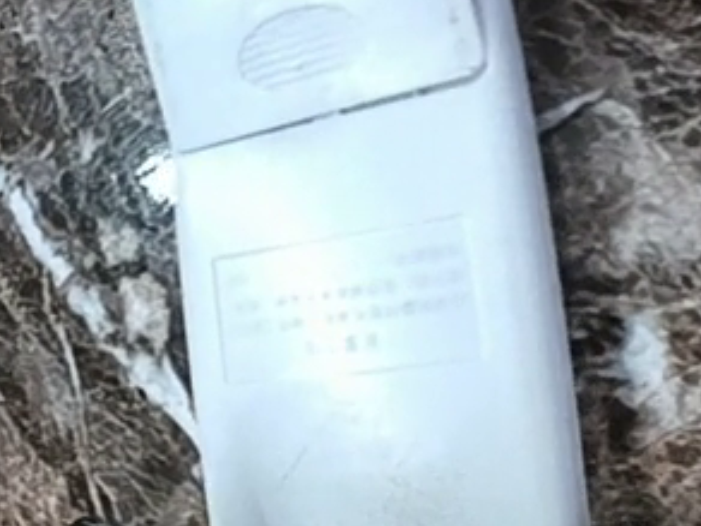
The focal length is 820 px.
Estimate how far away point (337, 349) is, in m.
0.10
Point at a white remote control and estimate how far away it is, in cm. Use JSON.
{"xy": [392, 440], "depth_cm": 10.0}
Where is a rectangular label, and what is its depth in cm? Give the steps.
Location: (380, 301)
Edge pixels: (338, 237), (354, 371)
Apparent size = √((354 - 338)² + (371 - 237)²) = 135 px
Actual size ≈ 1.7 cm
Depth = focal length · actual size / apparent size = 820 · 1.7 / 135 = 10.3 cm
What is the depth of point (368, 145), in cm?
10.7
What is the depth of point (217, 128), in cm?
11.6
